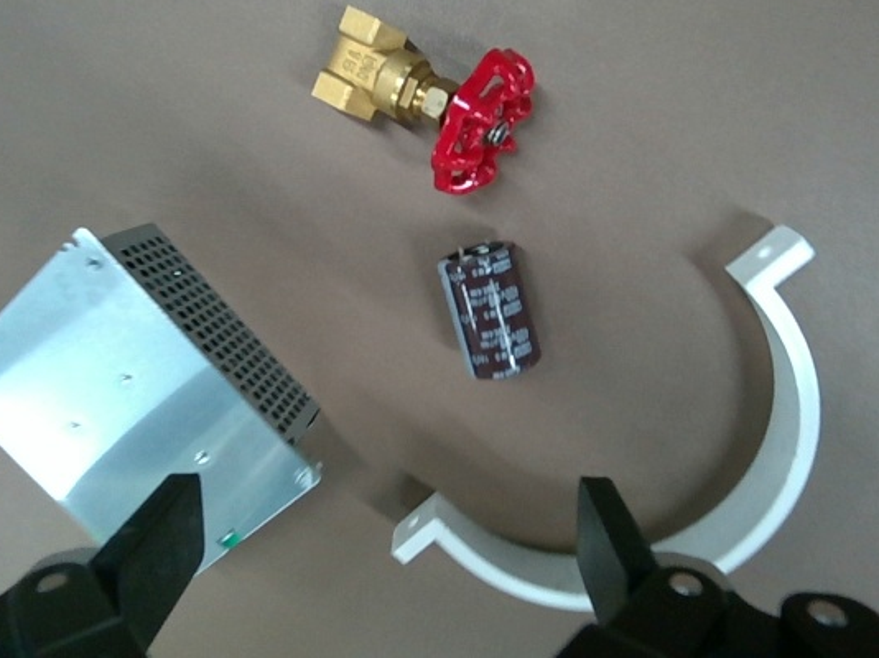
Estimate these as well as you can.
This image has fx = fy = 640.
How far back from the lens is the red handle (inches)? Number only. 8.0
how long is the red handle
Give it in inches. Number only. 1.9
